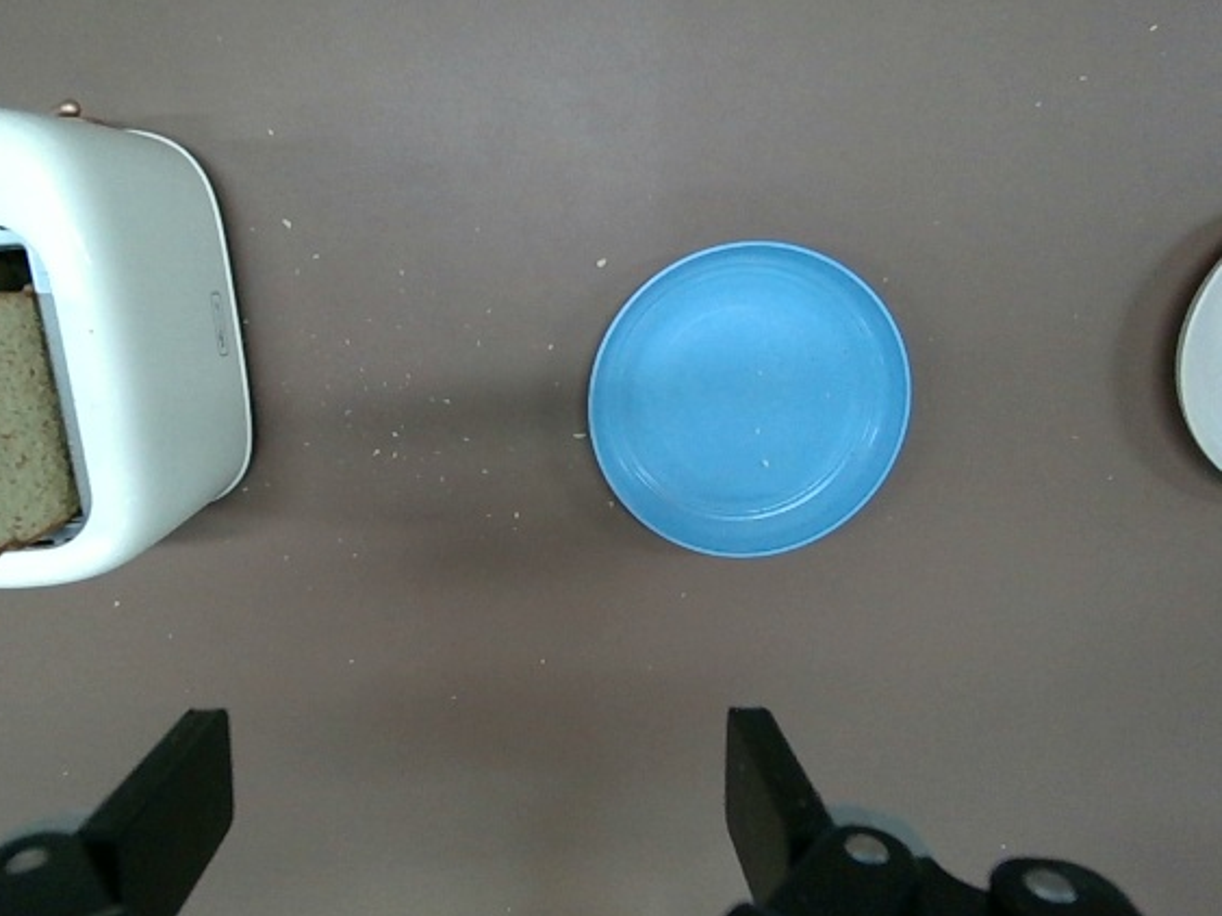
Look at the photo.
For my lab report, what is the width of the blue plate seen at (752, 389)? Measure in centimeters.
20.0
